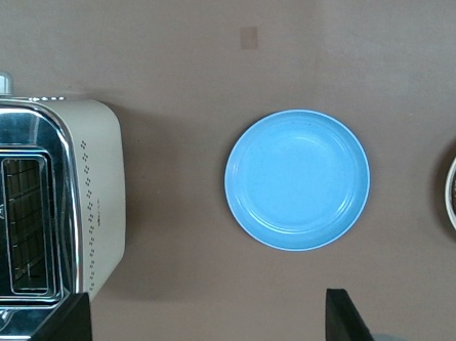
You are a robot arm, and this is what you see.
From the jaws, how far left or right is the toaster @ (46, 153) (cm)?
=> Probably 17.1 centimetres to the left.
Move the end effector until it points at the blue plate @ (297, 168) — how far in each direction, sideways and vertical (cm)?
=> Shift it 9.6 centimetres to the right and 0.2 centimetres up.
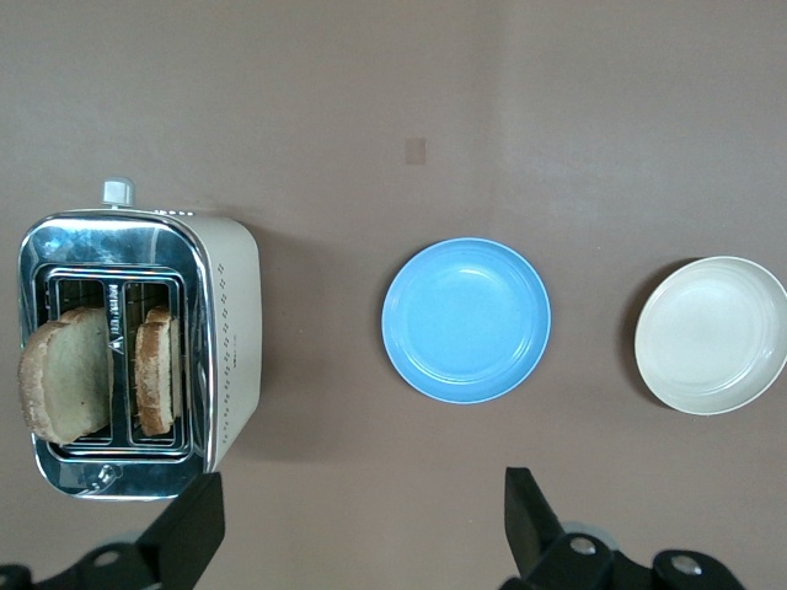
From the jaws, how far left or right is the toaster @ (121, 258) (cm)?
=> Probably 20.7 centimetres to the left.
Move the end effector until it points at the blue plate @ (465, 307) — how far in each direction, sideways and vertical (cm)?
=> Shift it 9.1 centimetres to the right and 1.7 centimetres up.
